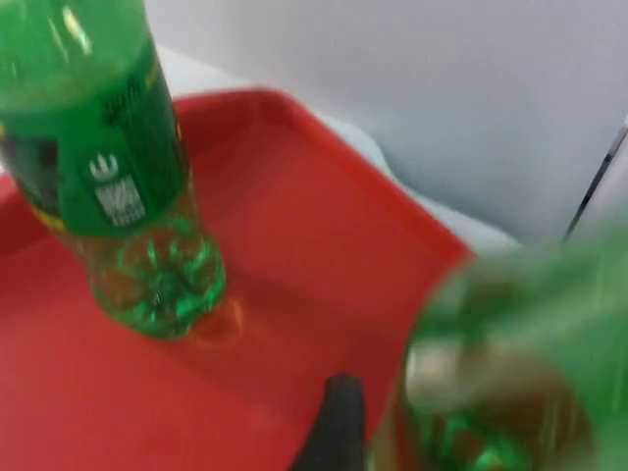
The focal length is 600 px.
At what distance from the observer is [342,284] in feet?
0.994

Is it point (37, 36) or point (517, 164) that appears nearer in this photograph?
point (37, 36)

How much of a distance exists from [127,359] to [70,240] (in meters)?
0.087

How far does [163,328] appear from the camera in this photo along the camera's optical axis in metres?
0.282

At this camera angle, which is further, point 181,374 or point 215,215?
point 215,215

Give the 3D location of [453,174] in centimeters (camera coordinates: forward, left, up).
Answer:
(35.6, -8.4, 4.7)

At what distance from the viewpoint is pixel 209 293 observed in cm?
28.9

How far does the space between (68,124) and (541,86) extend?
0.210 meters

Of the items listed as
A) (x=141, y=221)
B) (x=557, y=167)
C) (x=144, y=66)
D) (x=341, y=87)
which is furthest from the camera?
(x=341, y=87)

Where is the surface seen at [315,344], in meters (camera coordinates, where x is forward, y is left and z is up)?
(0.285, -0.001, -0.044)

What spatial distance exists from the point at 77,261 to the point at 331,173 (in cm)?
14.6

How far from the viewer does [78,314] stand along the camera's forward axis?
29.9cm

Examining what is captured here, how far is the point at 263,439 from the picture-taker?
0.261 metres

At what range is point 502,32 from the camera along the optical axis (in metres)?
0.269

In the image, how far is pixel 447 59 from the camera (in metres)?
0.299

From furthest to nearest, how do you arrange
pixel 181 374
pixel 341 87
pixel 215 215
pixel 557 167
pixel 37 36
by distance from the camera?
pixel 341 87 → pixel 215 215 → pixel 557 167 → pixel 181 374 → pixel 37 36

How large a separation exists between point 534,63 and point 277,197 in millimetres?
147

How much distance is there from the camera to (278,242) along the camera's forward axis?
320 millimetres

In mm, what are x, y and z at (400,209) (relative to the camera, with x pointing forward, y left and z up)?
(314, -46, 23)

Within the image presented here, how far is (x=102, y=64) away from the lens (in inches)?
6.47

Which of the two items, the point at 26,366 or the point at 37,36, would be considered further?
the point at 26,366

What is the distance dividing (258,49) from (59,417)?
240mm

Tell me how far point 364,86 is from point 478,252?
117 mm
